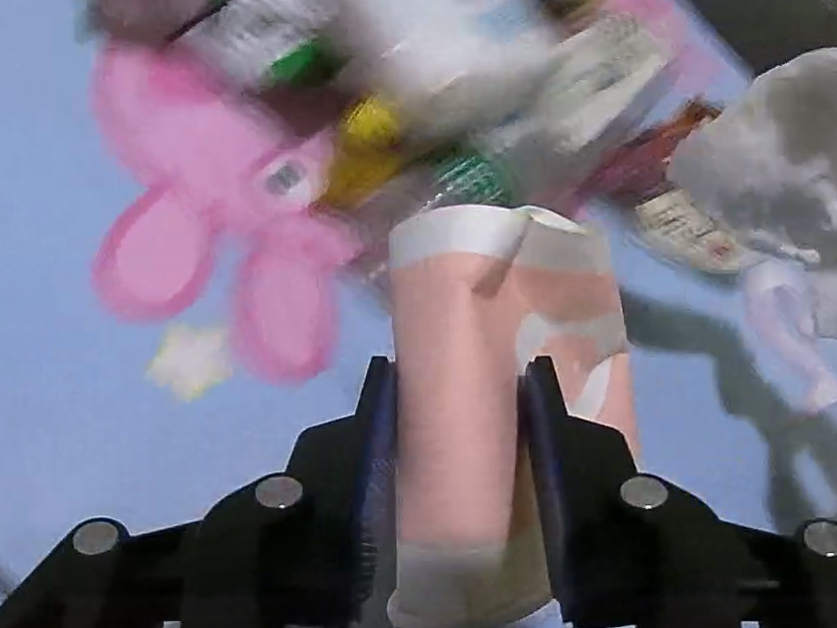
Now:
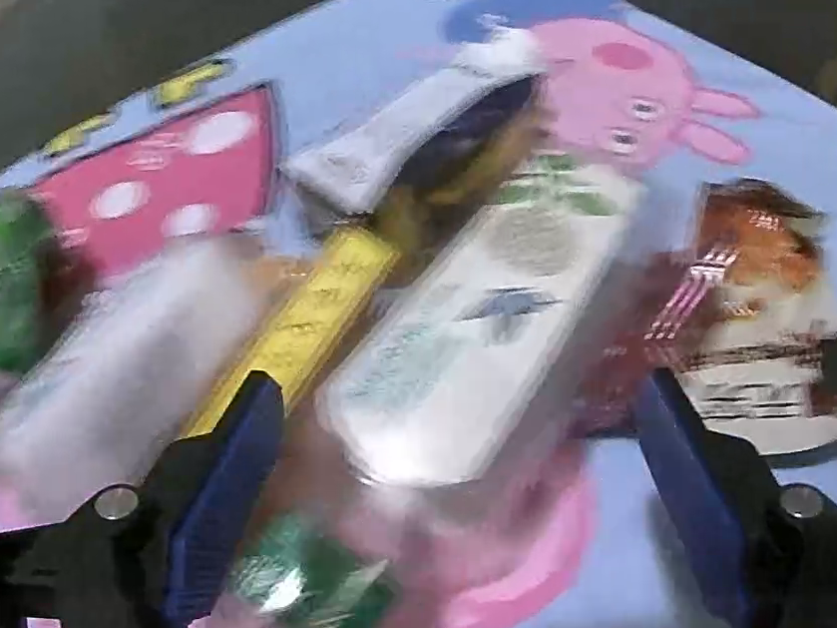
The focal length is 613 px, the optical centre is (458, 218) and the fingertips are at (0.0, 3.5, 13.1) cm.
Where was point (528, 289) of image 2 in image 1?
[617, 67]
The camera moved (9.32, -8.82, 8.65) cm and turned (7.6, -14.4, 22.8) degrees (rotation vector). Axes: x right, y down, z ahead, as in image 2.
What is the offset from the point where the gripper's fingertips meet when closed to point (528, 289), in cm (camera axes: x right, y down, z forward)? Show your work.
Match in image 1: (617, 67)
Lens distortion: small
With the camera's turn undone = (617, 67) rotated by (-7.6, 14.4, -22.8) degrees = (722, 56)
Shift in y = 56 - 289 = -233 px
Pixels from centre = 56 - 218 = -162 px
Depth = (focal length * move down - pixels from centre * move ahead) / shift = (613 * (-8.82) - (-162) * 8.65) / (-233) = (-5406.66 - (-1401.3)) / (-233) = -4005.36 / (-233) = 17.2 cm
Right of the camera = (x - centre x) * depth / focal length = (528 - 458) * 17.2 / 613 = 2.0 cm
Down from the camera = (y - centre y) * depth / focal length = (289 - 218) * 17.2 / 613 = 2.0 cm
From the fingertips = (right, down, depth) - fingertips = (2.0, 2.0, 17.2) - (0.0, 3.5, 13.1) = (2.0, -1.5, 4.1) cm
Is that point where the fingertips would close? no
